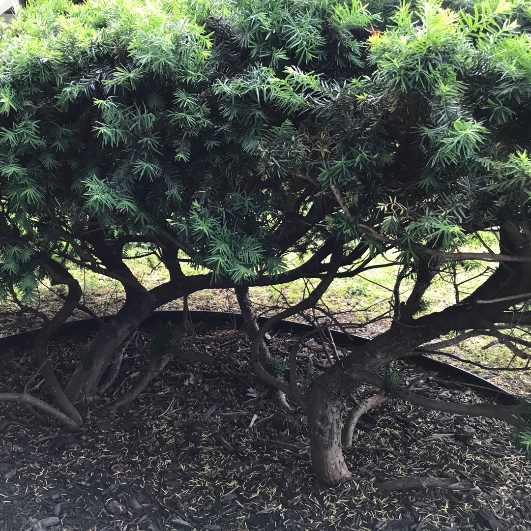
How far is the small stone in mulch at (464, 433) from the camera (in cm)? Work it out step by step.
Edge pixels: (453, 435), (475, 432)
Actual span ≈ 15.6 cm
Span in the image = √((475 − 453)² + (435 − 432)²) = 22 px
Focal length ≈ 440 px
Depth = focal length × actual span / span in the image = 440 × 15.6 / 22 = 312.0 cm
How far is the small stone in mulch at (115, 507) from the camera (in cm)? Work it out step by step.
Edge pixels: (107, 502), (125, 514)
Actual span ≈ 12.7 cm
Span in the image = √((125 − 107)² + (514 − 502)²) = 22 px
Depth = focal length × actual span / span in the image = 440 × 12.7 / 22 = 254.0 cm
